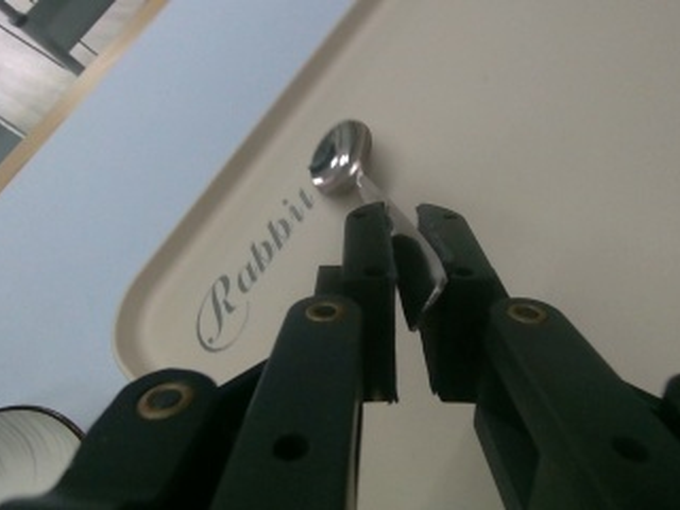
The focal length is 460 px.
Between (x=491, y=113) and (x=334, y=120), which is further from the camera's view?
(x=334, y=120)

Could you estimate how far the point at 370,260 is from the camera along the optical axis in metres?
0.092

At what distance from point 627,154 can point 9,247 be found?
376 mm

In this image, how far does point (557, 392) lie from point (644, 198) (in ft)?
0.415

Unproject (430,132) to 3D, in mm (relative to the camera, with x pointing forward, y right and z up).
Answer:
(207, 41, 55)

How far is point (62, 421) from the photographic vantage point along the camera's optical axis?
0.611 feet

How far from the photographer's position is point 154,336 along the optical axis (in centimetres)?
22.9

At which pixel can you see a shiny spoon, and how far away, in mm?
(345, 162), 207 mm

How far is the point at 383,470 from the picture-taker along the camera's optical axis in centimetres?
15.3

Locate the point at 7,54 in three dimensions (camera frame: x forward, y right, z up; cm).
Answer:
(264.7, -182.3, 110.6)

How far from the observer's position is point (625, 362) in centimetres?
13.4

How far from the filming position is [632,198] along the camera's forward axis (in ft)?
0.505

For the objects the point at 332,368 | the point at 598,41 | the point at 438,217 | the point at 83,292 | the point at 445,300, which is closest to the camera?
the point at 332,368

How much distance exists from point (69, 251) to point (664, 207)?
31.7cm

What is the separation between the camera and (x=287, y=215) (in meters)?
0.224

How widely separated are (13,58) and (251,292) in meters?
3.093

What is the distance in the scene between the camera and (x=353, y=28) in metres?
0.260

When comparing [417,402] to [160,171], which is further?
[160,171]
